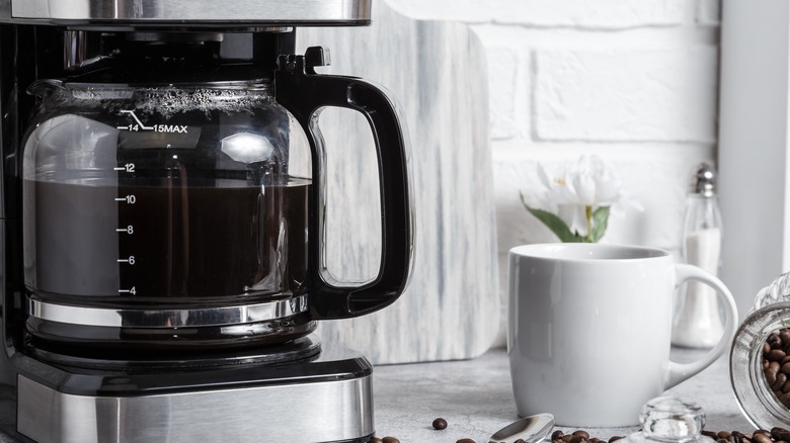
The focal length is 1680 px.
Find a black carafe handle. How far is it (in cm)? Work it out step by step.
Location: (390, 180)
Endpoints: (319, 47), (376, 309)
Size in the image = sqrt((376 - 319)^2 + (309 - 47)^2) = 268 px
Real size ≈ 13.8 cm
Depth = focal length * real size / size in the image = 1680 * 13.8 / 268 = 86.5 cm
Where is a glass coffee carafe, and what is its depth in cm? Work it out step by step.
Location: (195, 210)
Endpoints: (25, 229), (405, 186)
Size in the image = sqrt((405 - 25)^2 + (229 - 186)^2) = 382 px
Real size ≈ 19.2 cm
Depth = focal length * real size / size in the image = 1680 * 19.2 / 382 = 84.4 cm
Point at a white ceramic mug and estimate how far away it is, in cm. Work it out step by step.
Location: (597, 330)
Endpoints: (507, 352), (730, 297)
Size in the image = sqrt((730 - 507)^2 + (352 - 297)^2) = 230 px
Real size ≈ 12.3 cm
Depth = focal length * real size / size in the image = 1680 * 12.3 / 230 = 89.8 cm
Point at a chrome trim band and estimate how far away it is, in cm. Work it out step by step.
Location: (166, 314)
Endpoints: (28, 314), (306, 309)
Size in the image = sqrt((306 - 28)^2 + (314 - 309)^2) = 278 px
Real size ≈ 13.8 cm
Depth = focal length * real size / size in the image = 1680 * 13.8 / 278 = 83.4 cm
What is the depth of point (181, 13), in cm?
78.9
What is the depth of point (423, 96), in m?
1.060
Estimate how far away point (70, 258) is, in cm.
83.8
